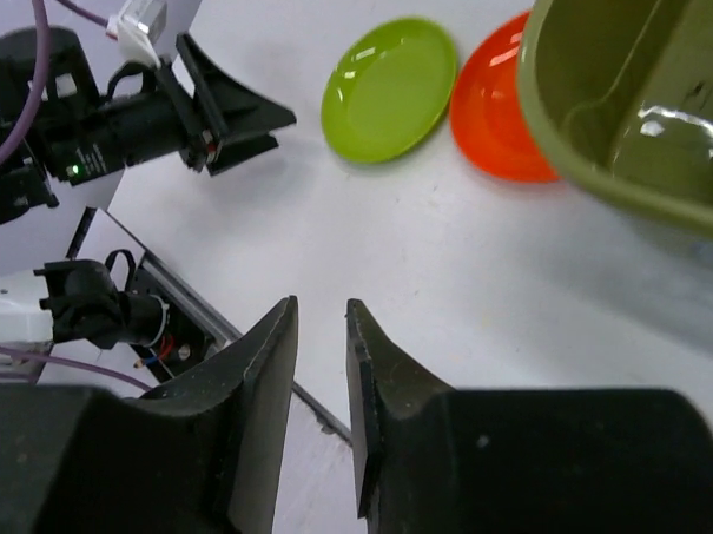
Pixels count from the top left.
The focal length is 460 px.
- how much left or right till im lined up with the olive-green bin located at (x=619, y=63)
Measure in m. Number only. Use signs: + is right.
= 0.166
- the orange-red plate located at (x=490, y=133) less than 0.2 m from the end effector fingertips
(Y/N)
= N
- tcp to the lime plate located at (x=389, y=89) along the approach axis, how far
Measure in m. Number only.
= 0.331
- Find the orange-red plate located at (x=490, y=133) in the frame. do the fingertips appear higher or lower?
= lower
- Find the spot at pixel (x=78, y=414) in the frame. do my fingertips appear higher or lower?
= higher
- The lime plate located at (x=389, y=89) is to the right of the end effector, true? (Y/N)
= Y
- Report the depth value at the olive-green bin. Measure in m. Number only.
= 0.264
